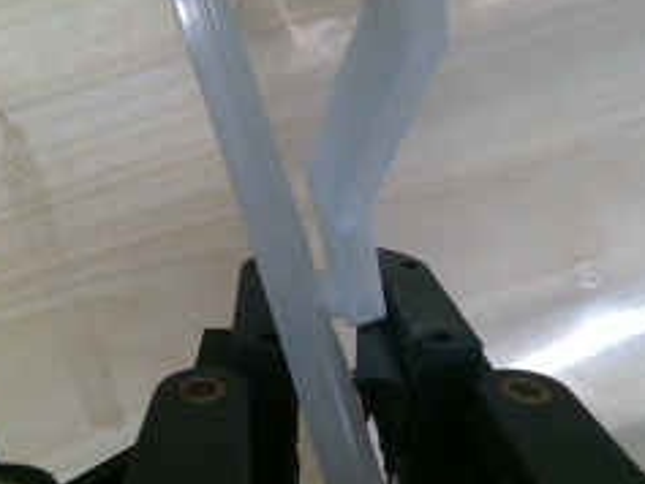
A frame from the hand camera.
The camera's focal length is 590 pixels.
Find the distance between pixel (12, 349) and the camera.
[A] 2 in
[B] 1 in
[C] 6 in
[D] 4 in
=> [C] 6 in
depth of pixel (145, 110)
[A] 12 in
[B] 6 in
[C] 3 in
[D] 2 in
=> [B] 6 in
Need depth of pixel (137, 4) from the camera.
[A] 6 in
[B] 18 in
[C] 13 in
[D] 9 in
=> [A] 6 in
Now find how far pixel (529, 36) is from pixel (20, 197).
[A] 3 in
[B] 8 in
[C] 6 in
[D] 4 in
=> [C] 6 in
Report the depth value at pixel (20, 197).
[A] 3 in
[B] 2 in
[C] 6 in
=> [C] 6 in
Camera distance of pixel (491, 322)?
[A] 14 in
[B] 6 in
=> [B] 6 in
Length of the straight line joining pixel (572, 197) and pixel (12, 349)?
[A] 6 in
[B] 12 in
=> [A] 6 in
